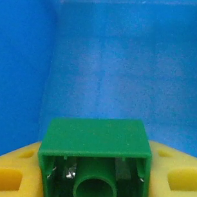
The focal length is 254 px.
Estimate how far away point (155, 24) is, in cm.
21.1
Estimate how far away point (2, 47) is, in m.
0.138
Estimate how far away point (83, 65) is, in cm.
20.7
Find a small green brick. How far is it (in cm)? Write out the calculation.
Position in the image: (95, 145)
Edges: (40, 166), (150, 166)
Size in pixels = 150 - 40 = 110 px
True size ≈ 3.0 cm
Distance from the camera = focal length · true size / size in pixels = 254 · 3.0 / 110 = 6.9 cm
